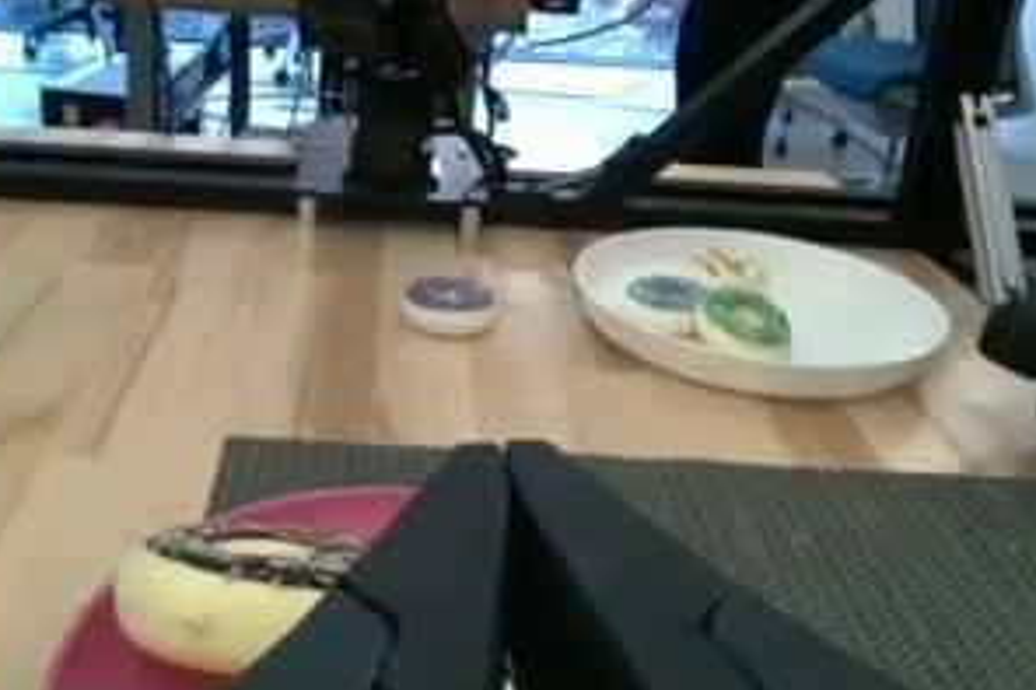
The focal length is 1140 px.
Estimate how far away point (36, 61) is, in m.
3.781
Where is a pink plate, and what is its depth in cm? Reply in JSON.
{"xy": [106, 674], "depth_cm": 31.0}
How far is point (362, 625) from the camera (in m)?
0.069
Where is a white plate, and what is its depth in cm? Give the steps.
Pixel: (869, 323)
Edge pixels: (575, 284), (944, 345)
Span in pixels = √((944 − 575)² + (345 − 284)²) = 374 px
Physical span ≈ 19.0 cm
Depth = focal length × physical span / span in pixels = 1140 × 19.0 / 374 = 57.9 cm
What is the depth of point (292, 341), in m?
0.571
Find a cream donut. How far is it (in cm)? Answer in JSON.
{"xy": [215, 586], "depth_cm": 29.3}
